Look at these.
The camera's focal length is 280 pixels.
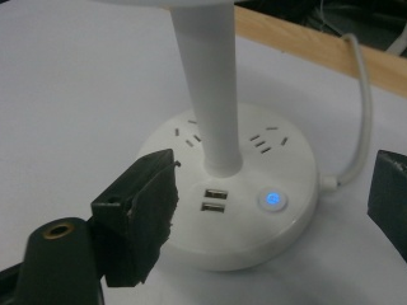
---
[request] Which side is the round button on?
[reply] right
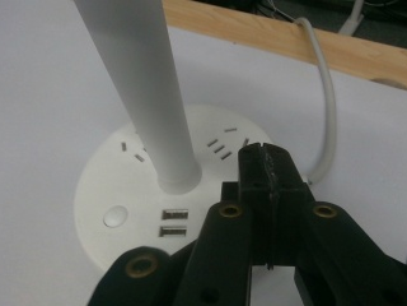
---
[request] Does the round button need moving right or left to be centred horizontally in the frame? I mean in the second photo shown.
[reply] right
